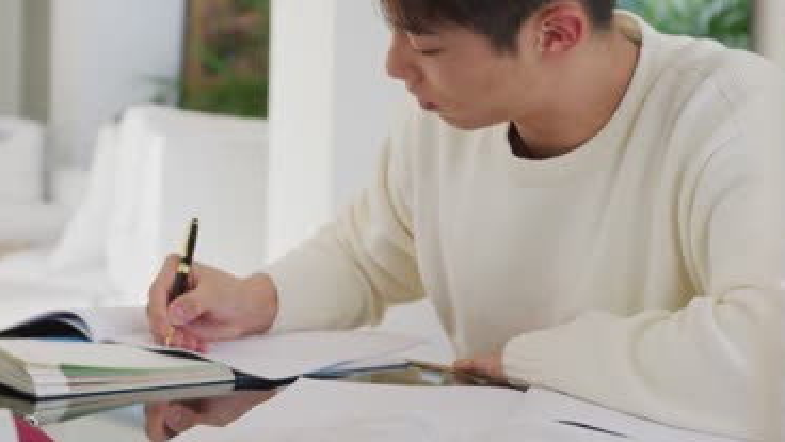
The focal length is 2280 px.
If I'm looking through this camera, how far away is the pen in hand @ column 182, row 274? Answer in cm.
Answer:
Roughly 215.9 centimeters.
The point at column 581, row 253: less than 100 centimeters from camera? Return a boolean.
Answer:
false
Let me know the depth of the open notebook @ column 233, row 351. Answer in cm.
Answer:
209.4 centimeters, roughly.
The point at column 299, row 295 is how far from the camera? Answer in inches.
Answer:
88.6 inches from the camera.
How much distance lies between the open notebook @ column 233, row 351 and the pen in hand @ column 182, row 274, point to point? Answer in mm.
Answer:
About 107 millimeters.
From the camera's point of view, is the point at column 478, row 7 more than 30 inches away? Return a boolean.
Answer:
true
